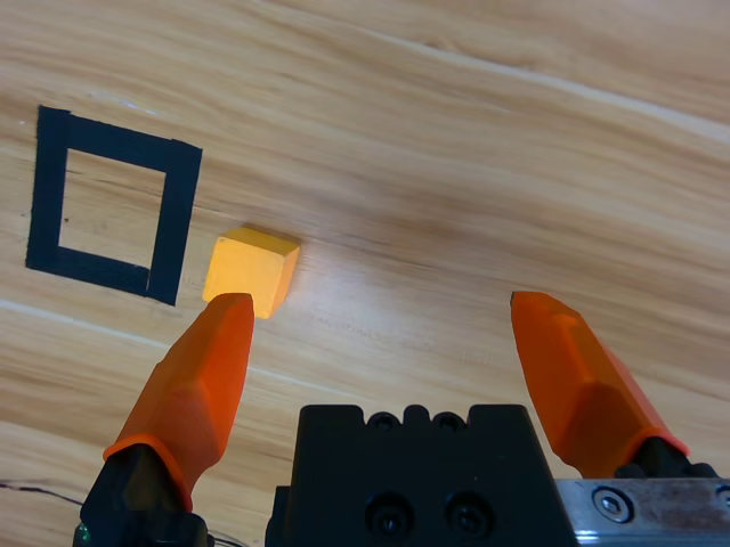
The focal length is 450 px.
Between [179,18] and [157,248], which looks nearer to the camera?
[179,18]

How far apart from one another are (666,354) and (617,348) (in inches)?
1.25

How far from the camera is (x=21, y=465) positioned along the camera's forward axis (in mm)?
324

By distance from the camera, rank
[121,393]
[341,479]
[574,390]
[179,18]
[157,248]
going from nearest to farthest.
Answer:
1. [341,479]
2. [574,390]
3. [179,18]
4. [157,248]
5. [121,393]

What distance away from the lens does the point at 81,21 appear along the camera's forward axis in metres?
0.253

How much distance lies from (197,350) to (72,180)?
231mm

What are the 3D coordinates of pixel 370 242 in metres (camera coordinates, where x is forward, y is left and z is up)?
(0.274, -0.003, 0.025)

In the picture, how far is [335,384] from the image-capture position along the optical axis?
0.297 metres

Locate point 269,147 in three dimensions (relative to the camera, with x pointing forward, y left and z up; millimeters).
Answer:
(264, 56, 80)

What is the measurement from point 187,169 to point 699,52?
0.970 ft

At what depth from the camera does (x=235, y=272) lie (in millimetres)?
240

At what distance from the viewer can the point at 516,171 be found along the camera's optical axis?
260 mm

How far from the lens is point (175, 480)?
0.089 m

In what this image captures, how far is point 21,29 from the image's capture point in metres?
0.255

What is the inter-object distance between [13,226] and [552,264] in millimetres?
341

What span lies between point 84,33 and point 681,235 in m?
0.368

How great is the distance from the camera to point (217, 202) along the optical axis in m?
0.273

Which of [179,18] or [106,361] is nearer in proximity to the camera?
[179,18]

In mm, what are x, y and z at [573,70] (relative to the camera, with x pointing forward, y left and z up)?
(245, -116, 118)

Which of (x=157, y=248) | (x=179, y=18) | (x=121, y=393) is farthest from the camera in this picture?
(x=121, y=393)

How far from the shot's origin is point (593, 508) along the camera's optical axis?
2.87 inches

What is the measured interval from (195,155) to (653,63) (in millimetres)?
265
